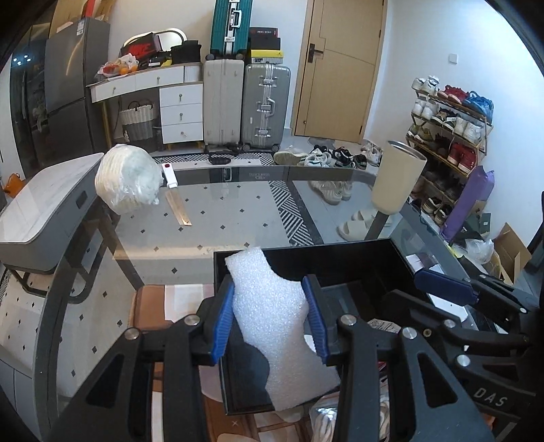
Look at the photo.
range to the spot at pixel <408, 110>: 145 cm
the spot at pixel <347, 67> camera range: 158 cm
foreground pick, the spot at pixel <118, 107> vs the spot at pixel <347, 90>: the spot at pixel <118, 107>
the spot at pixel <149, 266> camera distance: 22 cm
